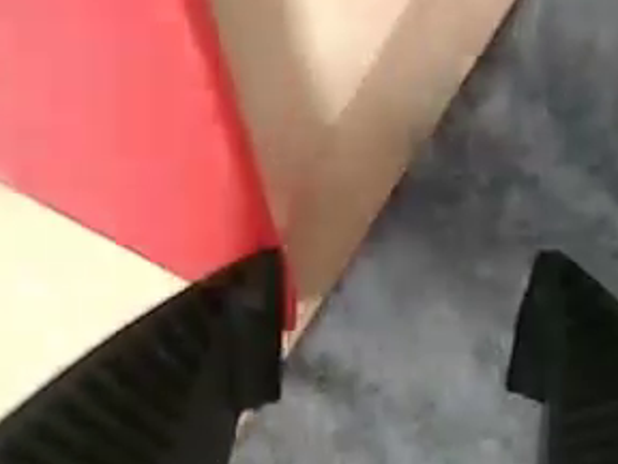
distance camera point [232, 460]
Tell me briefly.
The z-distance from the camera to point [232, 460] is 5.9 in.
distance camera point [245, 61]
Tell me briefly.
The z-distance from the camera to point [245, 61] is 5.0 in.
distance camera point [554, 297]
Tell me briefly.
The z-distance from the camera to point [554, 297] is 4.5 in.
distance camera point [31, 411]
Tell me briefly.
The z-distance from the camera to point [31, 411] is 3.8 in.
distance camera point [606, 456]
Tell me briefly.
The z-distance from the camera to point [606, 456] is 3.6 in.
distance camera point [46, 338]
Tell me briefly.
The z-distance from the camera to point [46, 338] is 5.6 in.
